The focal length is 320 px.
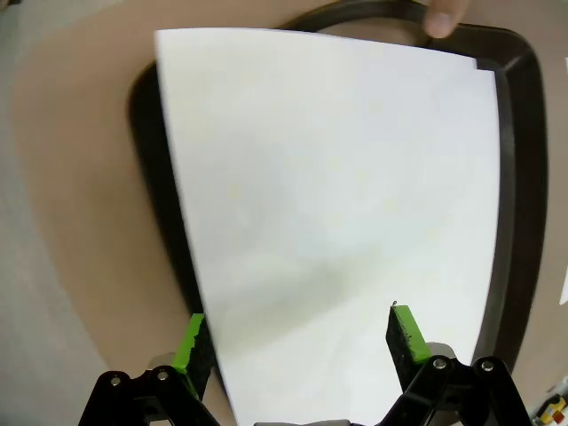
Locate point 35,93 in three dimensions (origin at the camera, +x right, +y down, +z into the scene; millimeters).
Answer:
(-167, -83, 159)

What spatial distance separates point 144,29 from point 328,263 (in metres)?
0.18

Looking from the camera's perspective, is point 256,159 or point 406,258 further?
point 406,258

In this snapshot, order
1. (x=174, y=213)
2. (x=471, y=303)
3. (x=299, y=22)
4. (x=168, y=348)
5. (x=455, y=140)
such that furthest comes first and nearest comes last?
(x=471, y=303) > (x=168, y=348) > (x=455, y=140) > (x=174, y=213) > (x=299, y=22)

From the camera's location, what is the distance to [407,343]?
0.11m

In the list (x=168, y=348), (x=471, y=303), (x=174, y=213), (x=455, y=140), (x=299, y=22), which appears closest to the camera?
(x=299, y=22)

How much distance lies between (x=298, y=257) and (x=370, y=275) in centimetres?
5.4

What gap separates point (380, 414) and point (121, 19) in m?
0.38

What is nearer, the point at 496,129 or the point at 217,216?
the point at 217,216

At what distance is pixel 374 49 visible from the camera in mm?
167

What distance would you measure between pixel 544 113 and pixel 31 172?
384 mm

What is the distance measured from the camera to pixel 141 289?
20.9 cm

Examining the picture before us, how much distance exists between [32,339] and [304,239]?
0.26 m

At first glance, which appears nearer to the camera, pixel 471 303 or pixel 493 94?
pixel 493 94

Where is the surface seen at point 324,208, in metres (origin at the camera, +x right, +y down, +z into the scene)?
(0.023, -0.004, 0.178)

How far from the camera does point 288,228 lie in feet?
0.57

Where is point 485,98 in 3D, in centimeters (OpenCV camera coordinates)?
(15.3, -8.8, 19.6)

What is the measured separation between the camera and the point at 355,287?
0.657 feet

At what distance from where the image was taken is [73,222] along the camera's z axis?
18.9cm

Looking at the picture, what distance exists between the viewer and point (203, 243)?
16.9 cm

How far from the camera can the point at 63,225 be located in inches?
7.41

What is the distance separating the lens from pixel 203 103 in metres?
0.15

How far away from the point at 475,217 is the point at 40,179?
324mm
